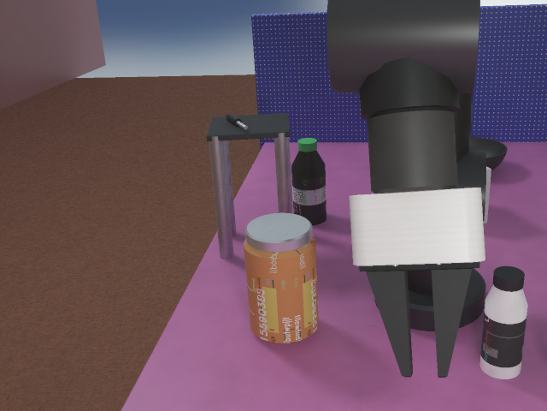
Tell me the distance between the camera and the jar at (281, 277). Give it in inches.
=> 29.7
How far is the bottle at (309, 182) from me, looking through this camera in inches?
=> 41.7
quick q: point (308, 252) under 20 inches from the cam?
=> No
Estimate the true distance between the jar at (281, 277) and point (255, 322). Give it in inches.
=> 3.0
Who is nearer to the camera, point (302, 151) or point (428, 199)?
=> point (428, 199)
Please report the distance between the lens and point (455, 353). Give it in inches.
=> 30.1
